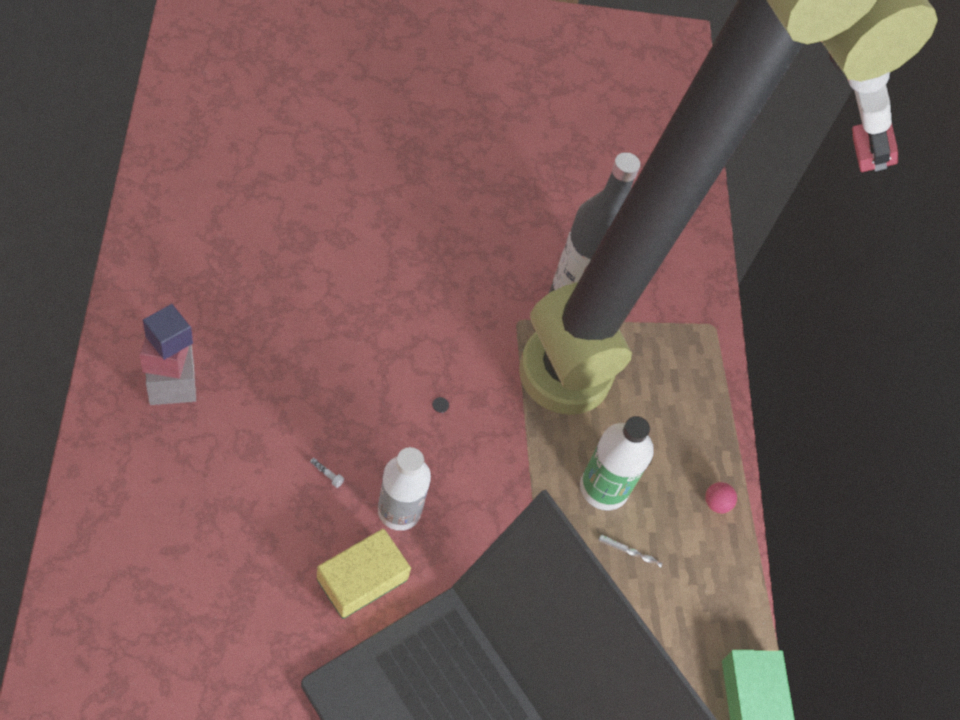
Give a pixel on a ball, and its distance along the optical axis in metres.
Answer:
[721,497], 1.525 metres

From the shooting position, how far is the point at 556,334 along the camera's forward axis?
1.511 metres

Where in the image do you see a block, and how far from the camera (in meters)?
[168,331], 1.411 meters

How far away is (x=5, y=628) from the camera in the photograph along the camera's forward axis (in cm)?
227.9

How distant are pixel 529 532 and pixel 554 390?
0.271 meters

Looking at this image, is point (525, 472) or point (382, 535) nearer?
point (382, 535)

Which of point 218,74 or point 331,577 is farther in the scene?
point 218,74

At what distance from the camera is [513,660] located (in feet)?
4.562

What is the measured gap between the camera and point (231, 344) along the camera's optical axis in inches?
62.12

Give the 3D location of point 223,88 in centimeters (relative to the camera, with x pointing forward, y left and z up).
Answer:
(179.8, 38.2, 40.5)

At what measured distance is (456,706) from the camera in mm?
1368

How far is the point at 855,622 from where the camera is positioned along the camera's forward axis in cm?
196.3

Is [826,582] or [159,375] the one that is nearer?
[159,375]

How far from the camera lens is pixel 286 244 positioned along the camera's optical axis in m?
1.671

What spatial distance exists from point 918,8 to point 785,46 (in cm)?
12.6

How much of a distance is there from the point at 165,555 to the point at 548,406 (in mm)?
518

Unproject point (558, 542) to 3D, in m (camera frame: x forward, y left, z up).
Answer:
(1.328, -0.086, -0.201)

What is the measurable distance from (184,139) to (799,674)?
1402 millimetres

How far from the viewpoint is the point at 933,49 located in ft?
6.163
